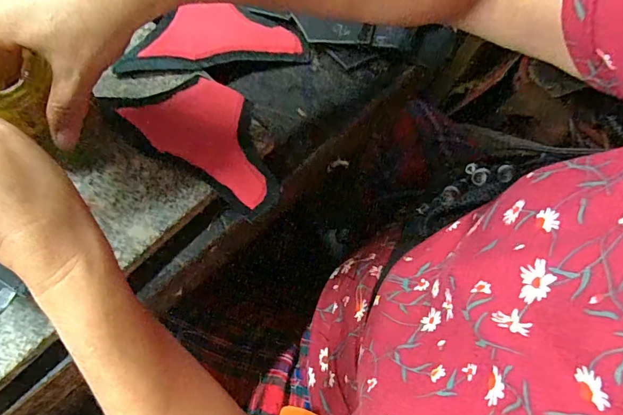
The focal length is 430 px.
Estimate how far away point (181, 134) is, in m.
0.331
